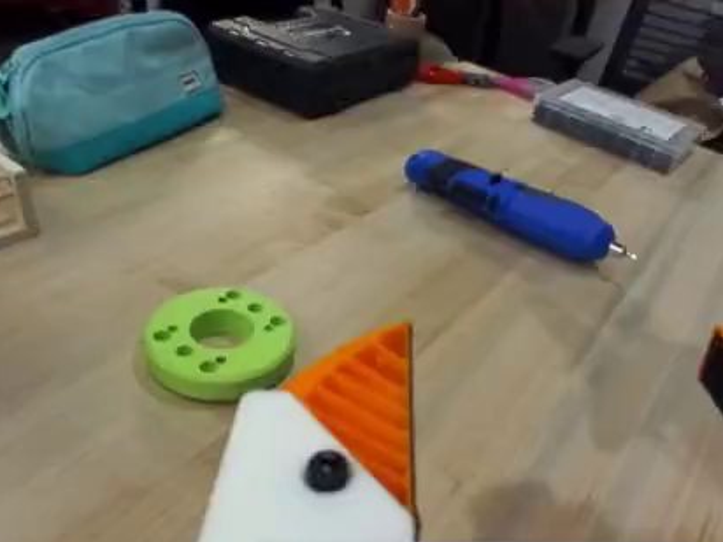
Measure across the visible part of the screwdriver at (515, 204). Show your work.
Physical span: about 4.3 cm
Edge pixels: (505, 230), (524, 185)
Span in the image = sqrt((524 - 505)^2 + (230 - 185)^2) = 49 px
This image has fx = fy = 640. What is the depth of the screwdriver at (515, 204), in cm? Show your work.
Depth = focal length * physical span / span in the image = 640 * 4.3 / 49 = 56.2 cm
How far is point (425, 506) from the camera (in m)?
0.341
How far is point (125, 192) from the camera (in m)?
0.533
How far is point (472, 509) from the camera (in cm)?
34.3
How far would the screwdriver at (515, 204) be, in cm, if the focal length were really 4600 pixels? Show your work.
Depth = focal length * physical span / span in the image = 4600 * 4.3 / 49 = 403.7 cm
